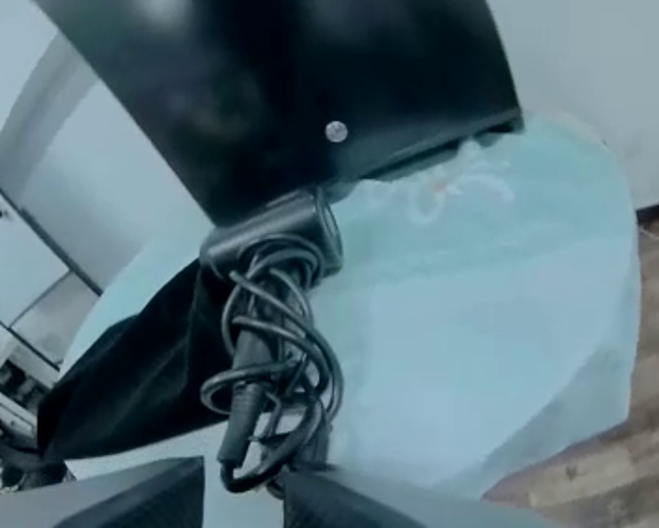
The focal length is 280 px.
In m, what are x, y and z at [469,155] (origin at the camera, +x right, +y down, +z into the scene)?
(0.155, -0.119, 0.311)

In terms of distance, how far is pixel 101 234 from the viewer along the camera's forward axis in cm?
107.6

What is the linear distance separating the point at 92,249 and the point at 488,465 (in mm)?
1642

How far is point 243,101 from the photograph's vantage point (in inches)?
11.22

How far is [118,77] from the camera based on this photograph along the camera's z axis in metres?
0.253

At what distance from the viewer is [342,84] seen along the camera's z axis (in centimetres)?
28.1

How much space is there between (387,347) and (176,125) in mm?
330

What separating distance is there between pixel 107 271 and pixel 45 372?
1.653 metres

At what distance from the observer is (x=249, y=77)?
271mm

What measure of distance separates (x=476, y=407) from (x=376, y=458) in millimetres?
54

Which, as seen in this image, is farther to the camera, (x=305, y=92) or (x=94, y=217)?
(x=94, y=217)

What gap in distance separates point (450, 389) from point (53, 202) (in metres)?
1.635

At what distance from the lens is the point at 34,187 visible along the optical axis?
2.912ft

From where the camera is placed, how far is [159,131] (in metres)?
0.299

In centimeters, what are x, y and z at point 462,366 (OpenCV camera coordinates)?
(7.3, 5.1, 14.4)

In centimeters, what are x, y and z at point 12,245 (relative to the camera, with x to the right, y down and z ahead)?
(-130.1, -16.3, 71.6)

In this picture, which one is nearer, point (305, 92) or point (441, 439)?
point (441, 439)

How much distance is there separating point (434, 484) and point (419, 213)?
0.216 m

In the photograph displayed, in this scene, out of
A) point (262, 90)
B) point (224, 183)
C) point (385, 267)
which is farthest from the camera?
point (224, 183)

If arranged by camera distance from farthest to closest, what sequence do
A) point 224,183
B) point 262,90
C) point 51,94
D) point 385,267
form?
point 51,94, point 224,183, point 262,90, point 385,267

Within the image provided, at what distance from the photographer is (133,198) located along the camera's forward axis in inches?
39.13

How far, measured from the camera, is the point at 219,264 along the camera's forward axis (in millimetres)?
217

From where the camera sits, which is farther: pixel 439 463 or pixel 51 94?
pixel 51 94
